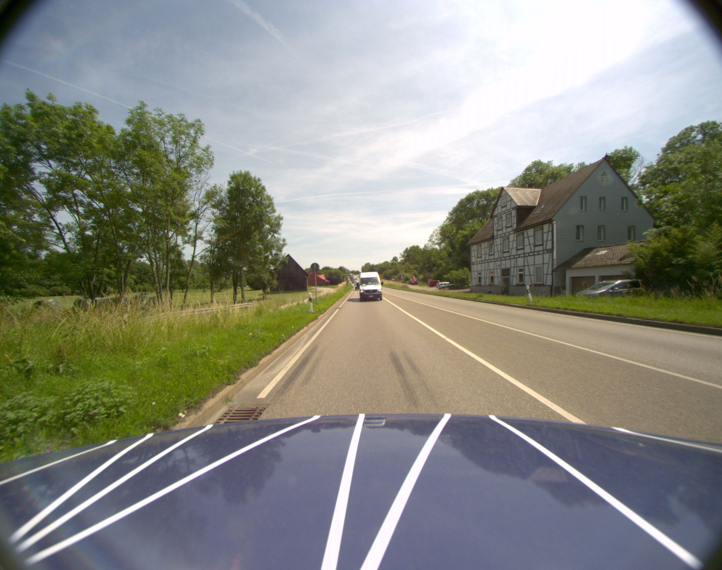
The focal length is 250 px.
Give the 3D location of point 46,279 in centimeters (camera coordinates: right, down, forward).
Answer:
(-1622, -43, 1301)

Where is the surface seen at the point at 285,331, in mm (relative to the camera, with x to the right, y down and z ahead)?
(-2381, 1370, 7904)

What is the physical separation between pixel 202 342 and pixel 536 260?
107 ft

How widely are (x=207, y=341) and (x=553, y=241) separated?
31618 millimetres

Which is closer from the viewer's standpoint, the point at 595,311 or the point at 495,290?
the point at 595,311

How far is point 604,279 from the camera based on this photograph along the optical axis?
2180 centimetres

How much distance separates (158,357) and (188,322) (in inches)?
74.8

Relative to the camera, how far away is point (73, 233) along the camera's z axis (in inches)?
607

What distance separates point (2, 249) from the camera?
12.1 m

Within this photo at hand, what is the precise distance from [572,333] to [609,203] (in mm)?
29272

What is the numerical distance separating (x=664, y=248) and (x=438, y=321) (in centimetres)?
1958

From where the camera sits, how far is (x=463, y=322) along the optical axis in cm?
980

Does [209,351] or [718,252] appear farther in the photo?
[718,252]

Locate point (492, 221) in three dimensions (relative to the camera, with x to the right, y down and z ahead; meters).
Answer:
(20.94, -10.61, 40.82)

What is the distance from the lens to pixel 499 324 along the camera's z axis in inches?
365

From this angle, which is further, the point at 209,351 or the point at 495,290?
the point at 495,290

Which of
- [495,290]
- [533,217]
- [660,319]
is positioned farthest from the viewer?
[495,290]

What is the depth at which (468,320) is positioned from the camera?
33.9ft

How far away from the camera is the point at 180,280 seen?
21.2 meters

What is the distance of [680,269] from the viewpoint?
16.5 metres

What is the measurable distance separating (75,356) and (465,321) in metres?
10.5

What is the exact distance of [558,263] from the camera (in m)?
25.9

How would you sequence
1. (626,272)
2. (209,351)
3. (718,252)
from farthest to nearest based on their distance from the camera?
(626,272) → (718,252) → (209,351)
